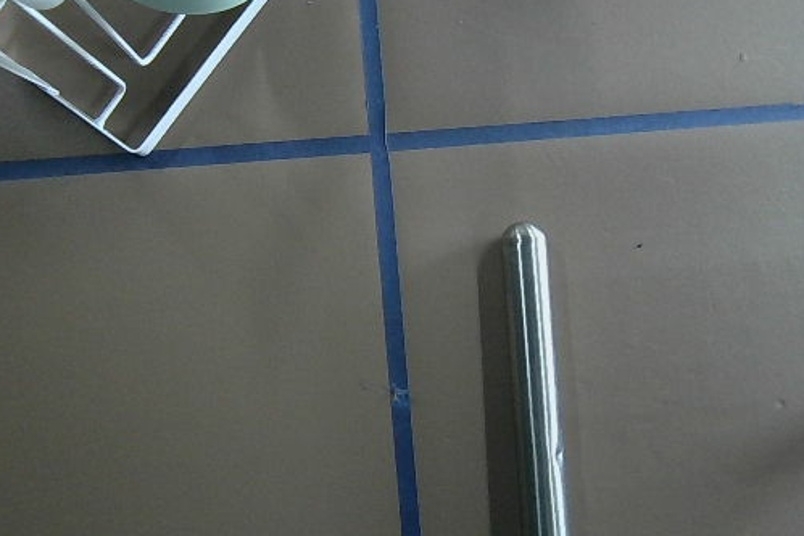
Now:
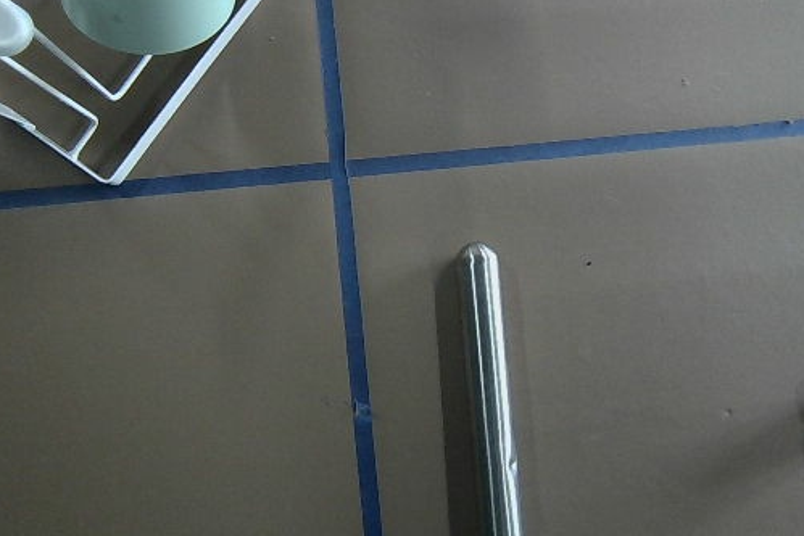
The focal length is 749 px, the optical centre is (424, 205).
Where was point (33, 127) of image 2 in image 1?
[56, 93]
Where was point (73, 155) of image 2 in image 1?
[99, 123]
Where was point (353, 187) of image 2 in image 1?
[393, 162]
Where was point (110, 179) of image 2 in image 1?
[138, 149]
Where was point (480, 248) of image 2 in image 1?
[528, 228]
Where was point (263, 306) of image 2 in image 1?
[298, 285]
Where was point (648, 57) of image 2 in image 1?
[705, 29]
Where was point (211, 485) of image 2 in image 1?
[242, 471]
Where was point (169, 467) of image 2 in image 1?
[199, 452]
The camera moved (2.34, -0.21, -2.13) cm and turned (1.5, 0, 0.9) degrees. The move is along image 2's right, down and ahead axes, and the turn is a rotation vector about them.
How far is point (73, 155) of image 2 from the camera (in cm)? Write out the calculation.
Same point in image 1: (99, 123)
Lens distortion: small
With the camera's turn undone = (99, 123) rotated by (-1.5, 0, -0.9) degrees = (99, 148)
Shift in x = 99 - 73 = 26 px
Pixels from centre = 99 - 424 = -325 px
Depth = (focal length * move right - pixels from centre * move ahead) / shift = (749 * 2.34 - (-325) * (-2.13)) / 26 = (1752.66 - 692.25) / 26 = 1060.41 / 26 = 40.8 cm
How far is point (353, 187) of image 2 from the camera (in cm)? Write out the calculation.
Same point in image 1: (393, 162)
Lens distortion: small
With the camera's turn undone = (393, 162) rotated by (-1.5, 0, -0.9) degrees = (393, 182)
Shift in x = 393 - 353 = 40 px
Pixels from centre = 393 - 424 = -31 px
Depth = (focal length * move right - pixels from centre * move ahead) / shift = (749 * 2.34 - (-31) * (-2.13)) / 40 = (1752.66 - 66.03) / 40 = 1686.63 / 40 = 42.2 cm
